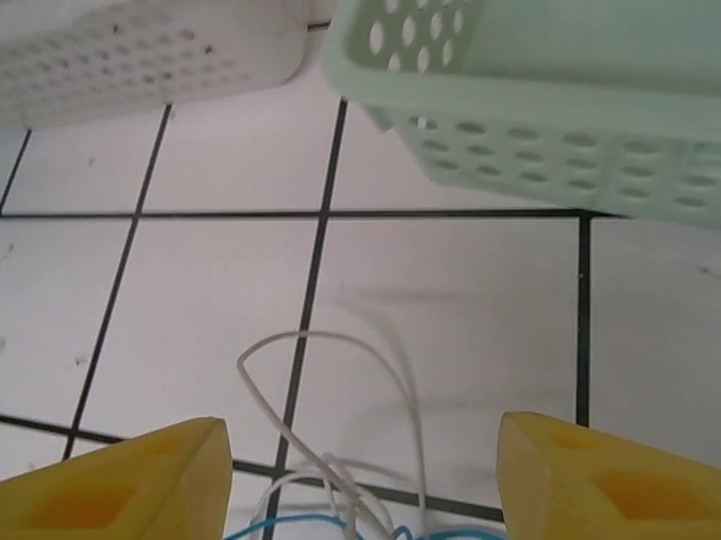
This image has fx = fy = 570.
Where is the pale green basket at column 590, row 46 left-right relative to the gripper fingers, and how far? In cm, please. Answer: Maybe 8.9 centimetres right.
Where is the white basket at column 195, row 19 left-right relative to the gripper fingers, and how far? In cm, please. Answer: Maybe 5.7 centimetres left.
What's the forward offset of the pale green basket at column 590, row 46 from the fingertips along the tool axis? In cm, please. Answer: That'd be 15.9 centimetres.
How far ahead along the tool axis is the white basket at column 195, row 19 from the TCP? In cm, please. Answer: Approximately 14.4 centimetres.
